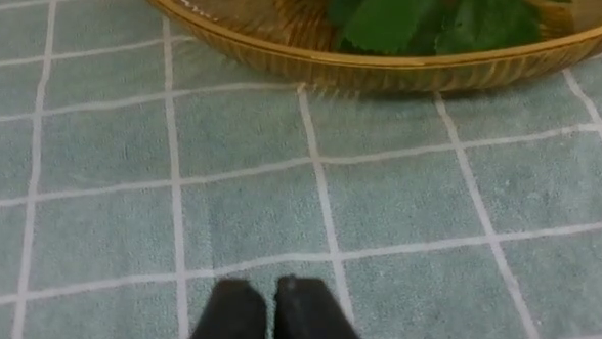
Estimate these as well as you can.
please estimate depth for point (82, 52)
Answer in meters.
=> About 0.356 meters.
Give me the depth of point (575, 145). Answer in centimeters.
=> I'd say 30.8 centimeters.
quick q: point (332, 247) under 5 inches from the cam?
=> No.
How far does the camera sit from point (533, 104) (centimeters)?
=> Estimated at 32.3 centimeters.
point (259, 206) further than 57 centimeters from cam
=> No.
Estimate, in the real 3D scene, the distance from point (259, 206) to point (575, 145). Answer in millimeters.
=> Roughly 105 millimeters.
